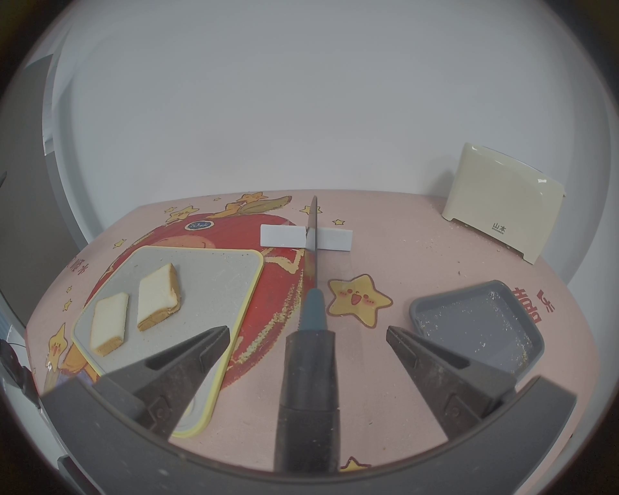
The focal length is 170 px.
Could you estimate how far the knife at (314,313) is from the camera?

7.5 centimetres

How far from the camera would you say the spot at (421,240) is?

22.6 centimetres

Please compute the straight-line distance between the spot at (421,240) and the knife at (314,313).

23.1 centimetres

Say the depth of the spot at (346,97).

28.4 centimetres

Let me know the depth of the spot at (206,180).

40.2 centimetres

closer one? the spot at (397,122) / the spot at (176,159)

the spot at (397,122)

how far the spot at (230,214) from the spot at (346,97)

35.5 centimetres

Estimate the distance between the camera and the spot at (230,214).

31.1 centimetres

